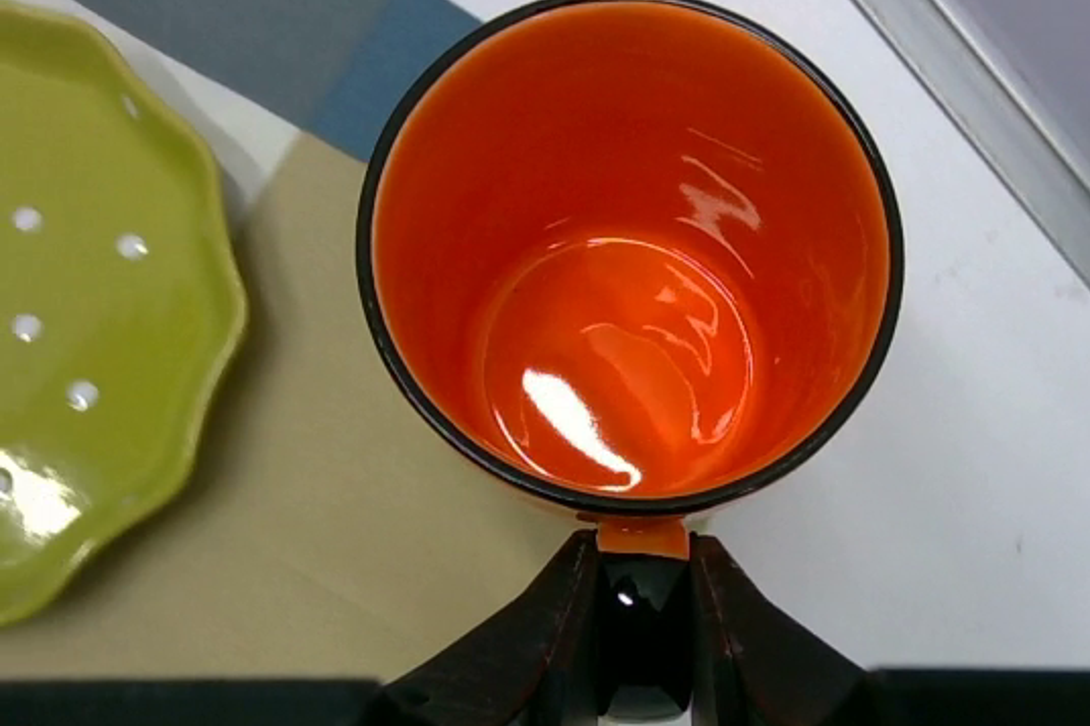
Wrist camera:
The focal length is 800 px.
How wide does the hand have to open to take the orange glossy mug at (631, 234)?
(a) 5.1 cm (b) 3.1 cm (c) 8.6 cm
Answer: (c)
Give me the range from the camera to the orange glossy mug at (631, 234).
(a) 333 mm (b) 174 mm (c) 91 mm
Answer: (b)
